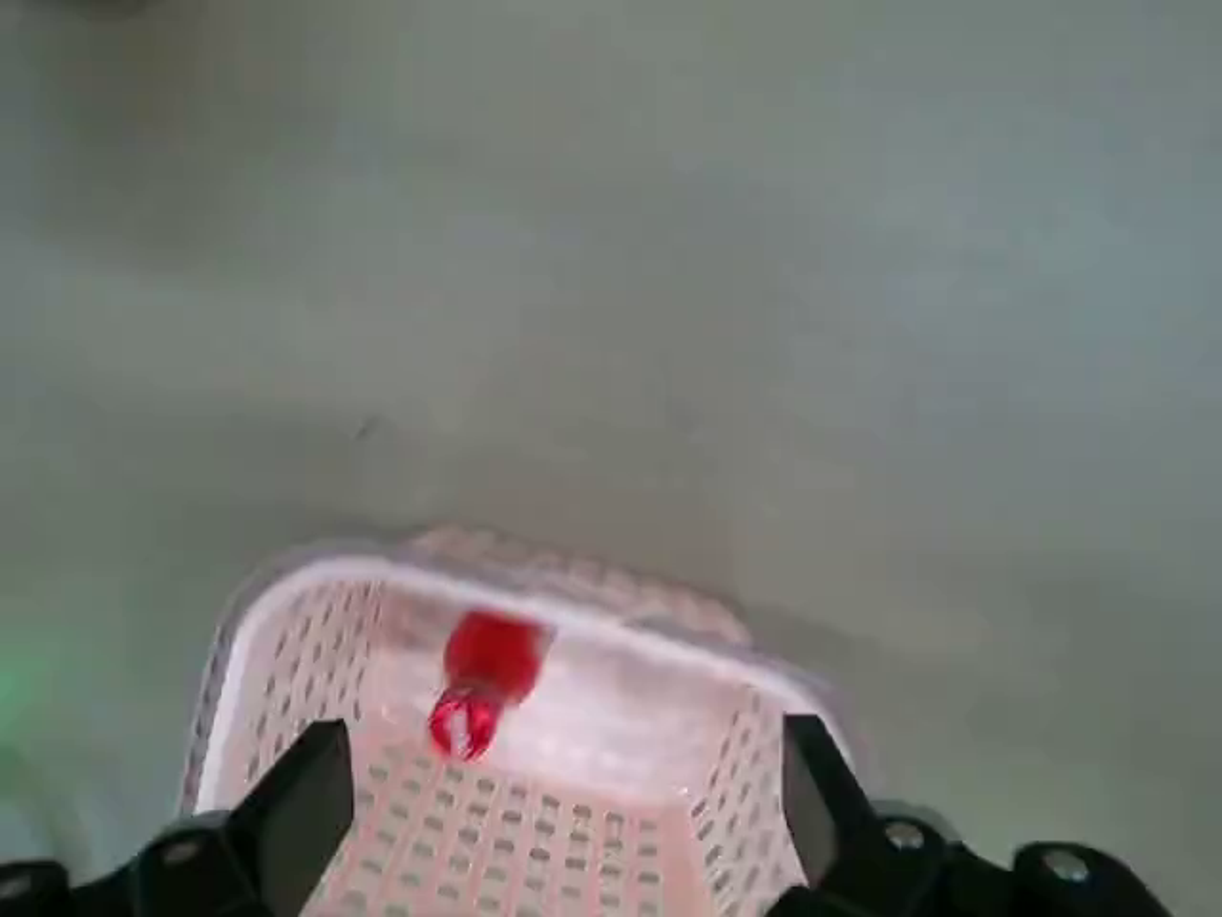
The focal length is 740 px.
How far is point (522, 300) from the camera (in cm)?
45.7
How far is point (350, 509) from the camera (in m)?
0.487
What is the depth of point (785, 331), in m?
0.454
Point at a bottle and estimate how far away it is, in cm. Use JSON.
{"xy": [493, 650], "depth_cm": 41.6}
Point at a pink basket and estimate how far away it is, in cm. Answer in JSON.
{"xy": [621, 793], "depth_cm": 51.2}
